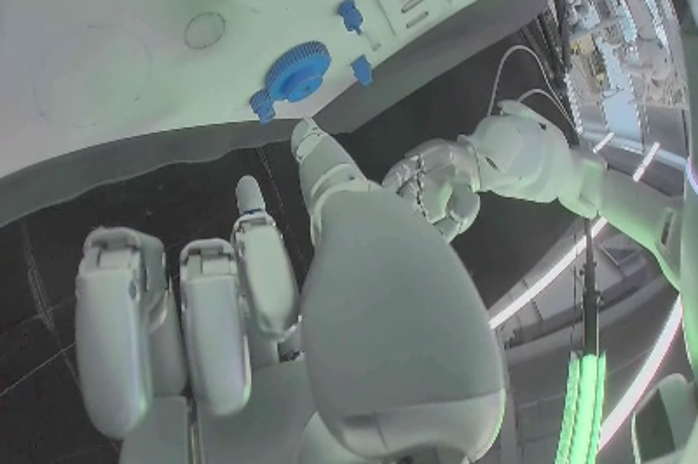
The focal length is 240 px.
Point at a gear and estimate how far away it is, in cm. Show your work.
Position in the image: (297, 75)
Opposite edges: (272, 99), (325, 46)
Apparent size = sqrt((325 - 272)^2 + (99 - 46)^2) = 75 px
Actual size: about 5.8 cm
Distance from the camera = focal length * actual size / apparent size = 240 * 5.8 / 75 = 18.6 cm
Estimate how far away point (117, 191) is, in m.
0.530
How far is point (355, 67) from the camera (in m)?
0.242
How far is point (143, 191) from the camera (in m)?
0.590
